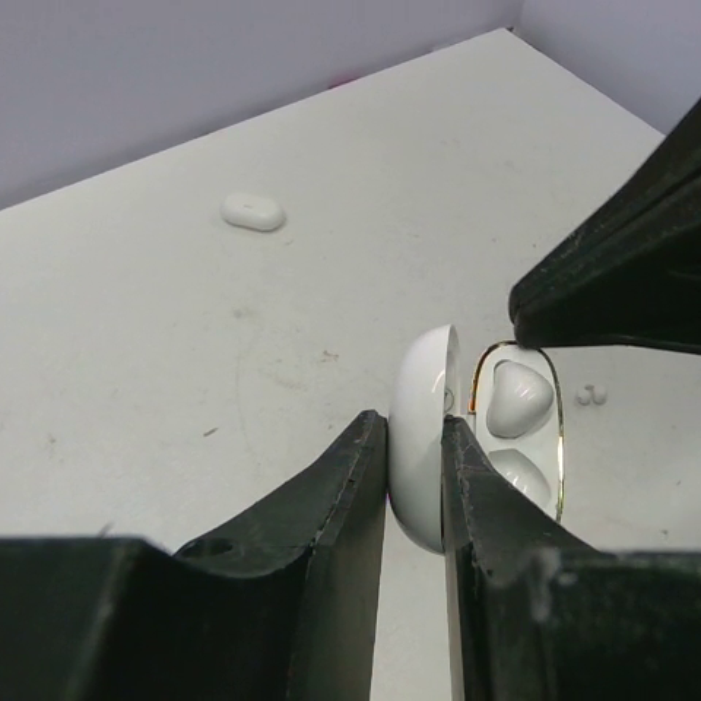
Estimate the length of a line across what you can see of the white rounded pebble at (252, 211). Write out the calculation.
Physical size ≈ 6.7 cm
Opposite edges: (222, 205), (284, 219)
Apparent size = √((284 − 222)² + (219 − 205)²) = 64 px
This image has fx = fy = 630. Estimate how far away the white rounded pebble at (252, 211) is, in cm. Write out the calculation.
Distance = focal length × physical size / apparent size = 630 × 6.7 / 64 = 66.0 cm
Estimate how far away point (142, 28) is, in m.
0.626
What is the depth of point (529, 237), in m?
0.716
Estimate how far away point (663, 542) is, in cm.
52.6
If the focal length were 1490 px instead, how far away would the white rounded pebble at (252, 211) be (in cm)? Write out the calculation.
Distance = focal length × physical size / apparent size = 1490 × 6.7 / 64 = 156.0 cm
